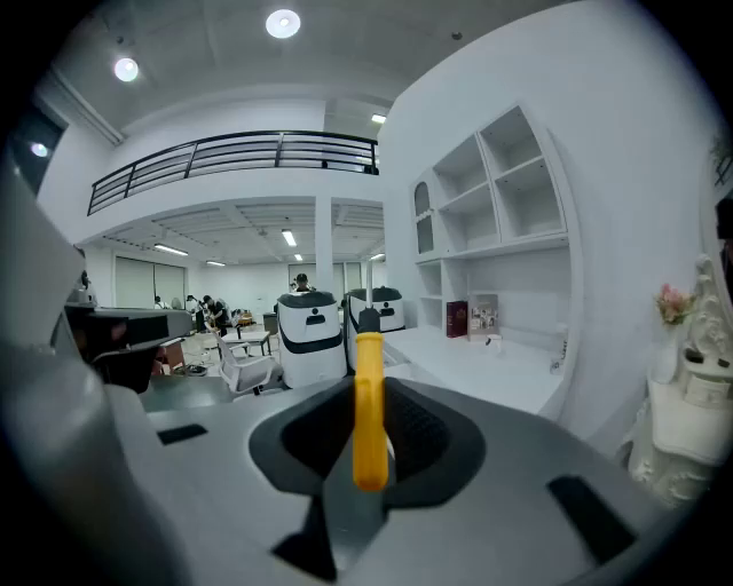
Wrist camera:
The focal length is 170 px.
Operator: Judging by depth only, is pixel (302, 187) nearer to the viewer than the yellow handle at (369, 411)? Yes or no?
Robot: No
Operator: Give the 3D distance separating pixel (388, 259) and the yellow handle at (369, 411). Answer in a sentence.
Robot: I'd say 8.1 feet.
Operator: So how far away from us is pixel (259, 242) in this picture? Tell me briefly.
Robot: About 13.9 feet.
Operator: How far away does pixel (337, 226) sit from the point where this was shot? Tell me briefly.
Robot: Close to 12.4 feet.
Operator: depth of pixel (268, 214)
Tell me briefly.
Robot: About 10.2 feet from the camera.
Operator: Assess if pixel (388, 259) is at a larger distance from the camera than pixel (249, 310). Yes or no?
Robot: No
